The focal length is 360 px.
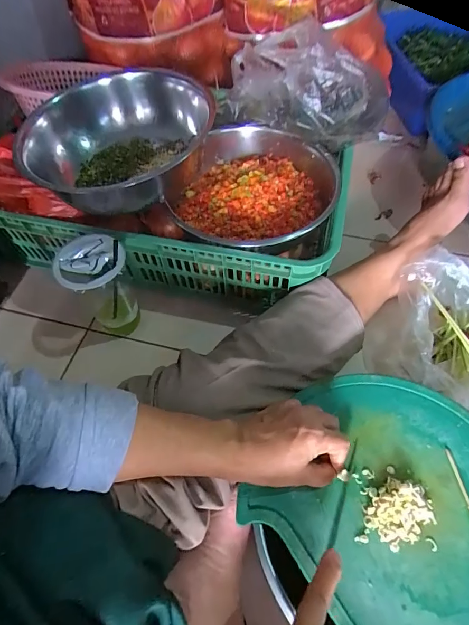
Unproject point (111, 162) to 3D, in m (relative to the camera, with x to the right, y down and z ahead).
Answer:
(-0.178, -0.217, 0.521)

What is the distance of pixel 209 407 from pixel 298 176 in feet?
1.242

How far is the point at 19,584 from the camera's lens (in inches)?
10.62

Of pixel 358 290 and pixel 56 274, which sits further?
pixel 358 290

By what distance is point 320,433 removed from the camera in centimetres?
33.3

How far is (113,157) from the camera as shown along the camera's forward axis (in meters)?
0.522

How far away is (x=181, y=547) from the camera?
343 millimetres

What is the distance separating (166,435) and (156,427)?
0.011m

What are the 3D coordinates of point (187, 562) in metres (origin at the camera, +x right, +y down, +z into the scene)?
(-0.046, 0.244, 0.351)

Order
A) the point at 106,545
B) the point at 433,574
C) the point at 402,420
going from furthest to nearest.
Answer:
the point at 402,420 > the point at 433,574 > the point at 106,545

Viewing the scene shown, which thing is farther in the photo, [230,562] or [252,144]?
[252,144]

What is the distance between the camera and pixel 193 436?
32.6 cm

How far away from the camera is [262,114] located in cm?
51.8

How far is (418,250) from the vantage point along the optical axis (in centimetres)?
50.4

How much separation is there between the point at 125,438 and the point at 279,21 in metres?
0.635

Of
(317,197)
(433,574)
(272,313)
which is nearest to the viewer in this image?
(433,574)

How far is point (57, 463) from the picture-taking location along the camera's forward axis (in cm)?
28.2

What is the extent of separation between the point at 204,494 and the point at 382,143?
76.1 cm

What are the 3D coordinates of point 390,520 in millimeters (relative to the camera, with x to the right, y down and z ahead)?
(154, 205, 355)

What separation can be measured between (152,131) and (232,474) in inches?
18.42

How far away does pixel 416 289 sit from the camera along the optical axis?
1.599ft

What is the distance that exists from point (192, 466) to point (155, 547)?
72 mm
